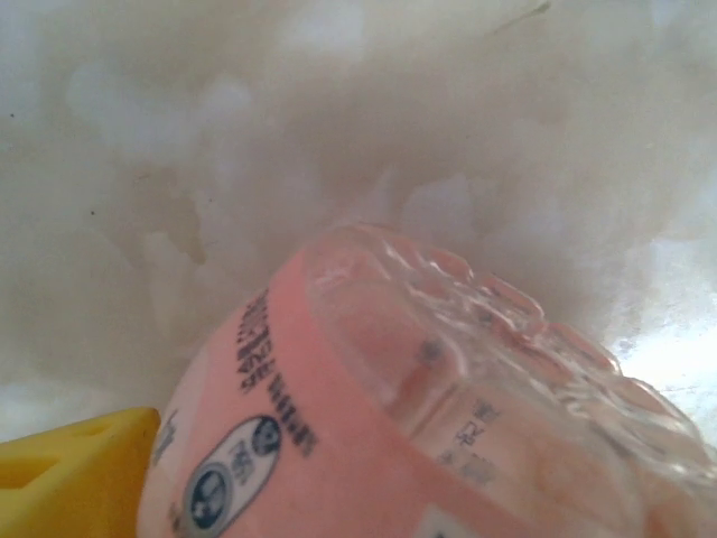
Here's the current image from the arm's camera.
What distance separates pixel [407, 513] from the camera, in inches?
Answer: Approximately 2.0 inches.
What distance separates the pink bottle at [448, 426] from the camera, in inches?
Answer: Approximately 2.3 inches.
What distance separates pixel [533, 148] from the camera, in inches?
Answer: Approximately 3.2 inches.
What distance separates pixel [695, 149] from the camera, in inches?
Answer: Approximately 3.1 inches.
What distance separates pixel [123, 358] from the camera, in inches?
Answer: Approximately 3.9 inches.
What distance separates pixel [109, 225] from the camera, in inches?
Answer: Approximately 3.5 inches.
